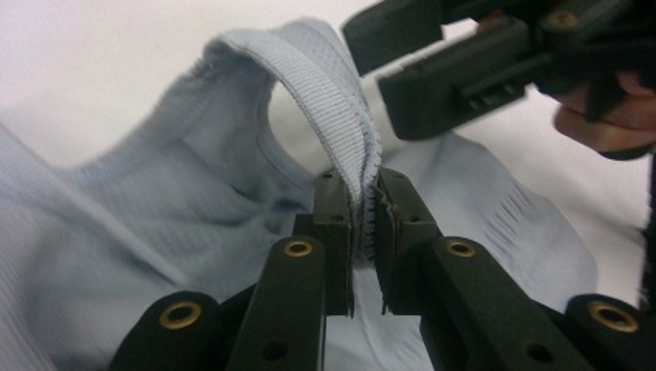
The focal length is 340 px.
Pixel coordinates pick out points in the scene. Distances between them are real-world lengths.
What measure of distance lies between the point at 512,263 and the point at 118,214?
0.226 m

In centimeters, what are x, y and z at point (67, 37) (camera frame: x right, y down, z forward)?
(-16.8, -9.6, 21.5)

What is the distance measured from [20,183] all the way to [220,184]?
91 millimetres

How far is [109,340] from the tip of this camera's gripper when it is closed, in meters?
0.105

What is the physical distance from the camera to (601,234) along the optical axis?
245 millimetres

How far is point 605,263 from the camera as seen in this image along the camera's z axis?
0.231 metres

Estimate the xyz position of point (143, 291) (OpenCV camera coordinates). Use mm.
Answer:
(-78, 45, 141)

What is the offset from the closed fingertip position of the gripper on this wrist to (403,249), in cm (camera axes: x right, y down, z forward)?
(0.7, 0.8, -3.5)

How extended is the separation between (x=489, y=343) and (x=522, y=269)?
0.612 ft

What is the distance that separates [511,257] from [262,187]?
0.158 m

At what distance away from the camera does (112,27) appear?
23.0 cm

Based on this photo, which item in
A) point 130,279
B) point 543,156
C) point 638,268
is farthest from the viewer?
point 543,156

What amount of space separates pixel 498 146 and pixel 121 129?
26.8cm

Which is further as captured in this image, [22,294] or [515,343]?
[22,294]

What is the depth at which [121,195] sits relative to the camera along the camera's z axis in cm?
17.2

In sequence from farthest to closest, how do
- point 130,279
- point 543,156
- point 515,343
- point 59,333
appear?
point 543,156, point 130,279, point 59,333, point 515,343

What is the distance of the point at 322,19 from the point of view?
301 mm

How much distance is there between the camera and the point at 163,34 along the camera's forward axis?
23.9 cm

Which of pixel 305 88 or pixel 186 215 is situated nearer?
pixel 305 88

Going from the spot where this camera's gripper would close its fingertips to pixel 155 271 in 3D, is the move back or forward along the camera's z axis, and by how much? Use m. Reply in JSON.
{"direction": "forward", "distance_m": 0.038}

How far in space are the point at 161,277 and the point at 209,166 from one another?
0.197 ft

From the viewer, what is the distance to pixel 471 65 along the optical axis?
0.311ft

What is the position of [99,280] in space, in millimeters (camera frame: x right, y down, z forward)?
(-96, 40, 140)

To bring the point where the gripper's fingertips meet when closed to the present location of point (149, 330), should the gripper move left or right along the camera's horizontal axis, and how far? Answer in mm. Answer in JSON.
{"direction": "left", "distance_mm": 39}

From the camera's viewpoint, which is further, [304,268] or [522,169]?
[522,169]

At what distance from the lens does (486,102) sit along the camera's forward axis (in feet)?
0.326

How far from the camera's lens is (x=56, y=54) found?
20.5cm
